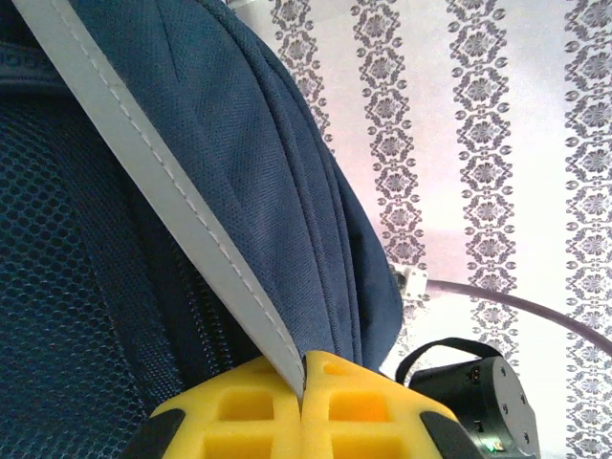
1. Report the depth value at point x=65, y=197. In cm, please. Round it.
8 cm
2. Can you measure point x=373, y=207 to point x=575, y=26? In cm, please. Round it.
36 cm
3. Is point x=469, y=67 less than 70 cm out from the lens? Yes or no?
Yes
